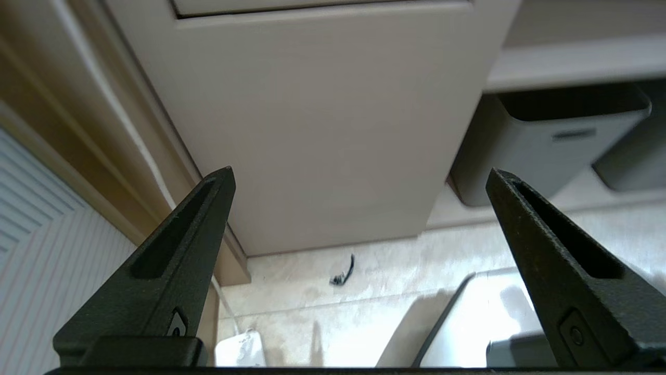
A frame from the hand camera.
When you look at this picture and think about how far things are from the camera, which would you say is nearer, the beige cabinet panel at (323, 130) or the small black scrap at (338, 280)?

The beige cabinet panel.

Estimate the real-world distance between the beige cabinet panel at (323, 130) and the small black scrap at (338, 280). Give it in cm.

38.4 cm.

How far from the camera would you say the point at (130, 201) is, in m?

0.406 m.

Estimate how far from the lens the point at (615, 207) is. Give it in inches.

31.5 in.

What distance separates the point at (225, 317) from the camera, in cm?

67.4 cm.

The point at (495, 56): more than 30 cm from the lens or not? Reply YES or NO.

YES.

